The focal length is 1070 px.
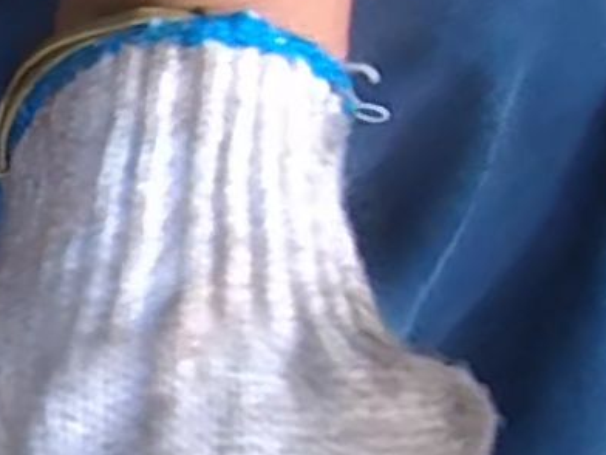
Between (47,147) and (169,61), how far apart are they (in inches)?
0.91

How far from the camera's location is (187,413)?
116 millimetres

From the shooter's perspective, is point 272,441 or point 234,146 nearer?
point 272,441

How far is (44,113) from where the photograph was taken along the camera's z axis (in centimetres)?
15.5

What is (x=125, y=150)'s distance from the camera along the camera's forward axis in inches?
5.43

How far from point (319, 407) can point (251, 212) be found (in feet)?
0.088

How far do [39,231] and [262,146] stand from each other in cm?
3.2

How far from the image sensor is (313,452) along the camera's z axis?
0.388ft

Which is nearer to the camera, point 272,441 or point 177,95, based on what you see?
point 272,441

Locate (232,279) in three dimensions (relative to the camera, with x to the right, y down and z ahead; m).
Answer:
(-0.008, 0.006, 0.128)

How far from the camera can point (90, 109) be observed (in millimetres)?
145

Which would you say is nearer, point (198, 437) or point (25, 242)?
point (198, 437)

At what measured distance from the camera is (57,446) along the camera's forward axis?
119mm

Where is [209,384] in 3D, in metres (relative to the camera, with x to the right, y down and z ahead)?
(-0.010, 0.017, 0.119)

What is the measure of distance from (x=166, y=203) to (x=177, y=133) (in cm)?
1.1

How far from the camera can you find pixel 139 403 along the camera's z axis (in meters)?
0.118

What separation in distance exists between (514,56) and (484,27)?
13 millimetres

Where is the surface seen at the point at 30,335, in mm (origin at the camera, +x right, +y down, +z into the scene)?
(-34, 14, 132)

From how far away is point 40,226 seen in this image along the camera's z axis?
0.143 meters

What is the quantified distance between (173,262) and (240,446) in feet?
0.081

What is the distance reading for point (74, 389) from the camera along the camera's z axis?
120mm
